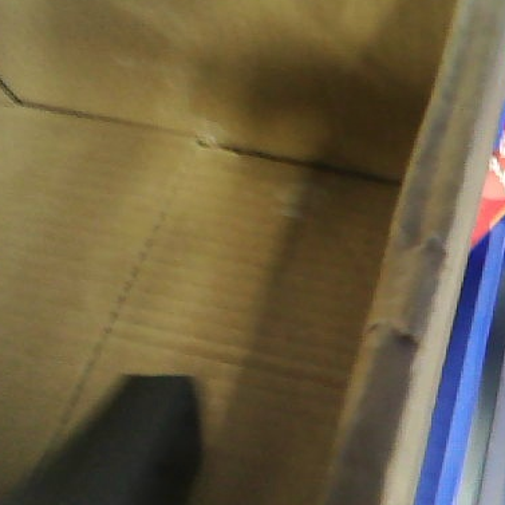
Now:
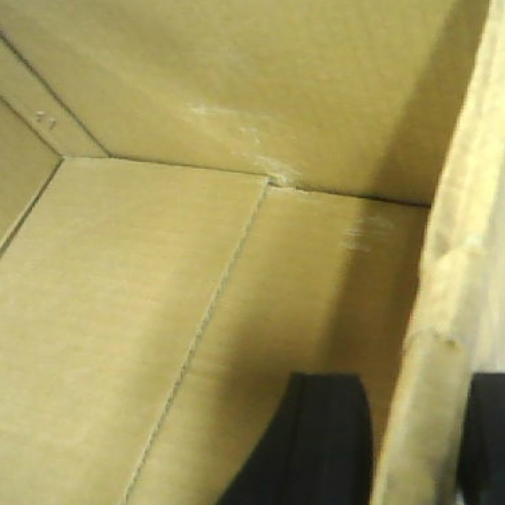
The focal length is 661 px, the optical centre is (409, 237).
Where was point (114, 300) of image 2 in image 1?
out of view
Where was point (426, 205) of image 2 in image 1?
[385, 204]
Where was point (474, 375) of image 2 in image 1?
on the gripper
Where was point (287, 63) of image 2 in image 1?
out of view
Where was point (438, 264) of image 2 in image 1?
moved
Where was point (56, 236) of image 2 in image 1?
out of view
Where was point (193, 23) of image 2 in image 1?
out of view
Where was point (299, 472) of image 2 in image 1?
on the gripper
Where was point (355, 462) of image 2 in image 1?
on the gripper
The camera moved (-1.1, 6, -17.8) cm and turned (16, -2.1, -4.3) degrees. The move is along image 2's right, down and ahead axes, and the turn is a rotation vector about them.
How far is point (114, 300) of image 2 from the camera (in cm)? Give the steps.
In image 1: out of view, so can't triangulate
Depth by eye ≈ 34.6 cm
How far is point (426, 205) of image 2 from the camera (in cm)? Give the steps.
In image 1: (385, 204)
Lens distortion: small
Corrected for the turn = (385, 204) rotated by (-16, 2.1, 4.3) degrees = (405, 390)
Disparity in y = 390 − 205 = 185 px
Pixels from centre = 390 − 237 = 153 px
Depth = (focal length × move down − pixels from centre × move ahead) / disparity = (661 × 6 − 153 × (-17.8)) / 185 = (3966 − (-2723.4)) / 185 = 6689.4 / 185 = 36.2 cm
